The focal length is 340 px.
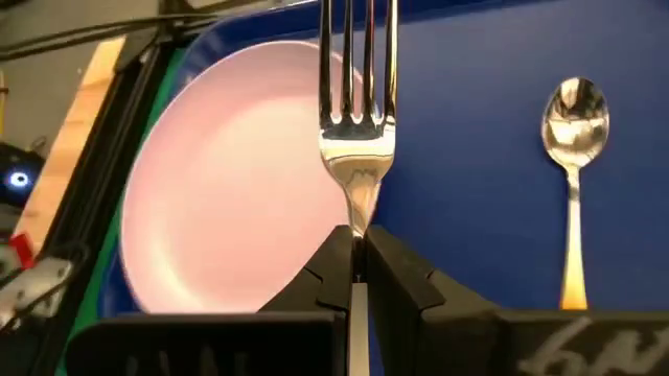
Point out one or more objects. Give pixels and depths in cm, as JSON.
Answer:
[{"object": "plate", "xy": [230, 188], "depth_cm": 31.4}, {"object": "fork", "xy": [358, 125], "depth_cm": 10.9}, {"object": "spoon", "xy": [573, 157], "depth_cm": 21.5}, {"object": "blue tray", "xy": [470, 209], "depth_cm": 22.9}]

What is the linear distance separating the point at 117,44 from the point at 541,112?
505 mm

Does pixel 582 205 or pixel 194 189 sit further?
pixel 194 189

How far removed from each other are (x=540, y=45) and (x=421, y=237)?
0.537 ft

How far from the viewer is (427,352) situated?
0.06 metres

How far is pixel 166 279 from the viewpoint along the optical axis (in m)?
0.28

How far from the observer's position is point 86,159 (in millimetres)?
399

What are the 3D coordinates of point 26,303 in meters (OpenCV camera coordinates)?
(-0.296, 0.113, 0.326)

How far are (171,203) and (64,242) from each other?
0.15 meters

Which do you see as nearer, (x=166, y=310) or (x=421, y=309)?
(x=421, y=309)

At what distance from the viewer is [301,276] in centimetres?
7.1

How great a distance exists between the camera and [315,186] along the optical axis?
0.28 m

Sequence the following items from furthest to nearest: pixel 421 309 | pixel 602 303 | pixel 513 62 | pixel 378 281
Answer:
pixel 513 62 → pixel 602 303 → pixel 378 281 → pixel 421 309

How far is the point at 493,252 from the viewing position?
8.51 inches

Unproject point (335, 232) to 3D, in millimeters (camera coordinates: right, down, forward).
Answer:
(0, 13, 98)

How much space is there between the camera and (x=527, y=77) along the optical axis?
0.24 m

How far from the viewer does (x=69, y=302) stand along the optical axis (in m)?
0.34

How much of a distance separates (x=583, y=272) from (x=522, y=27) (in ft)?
0.59
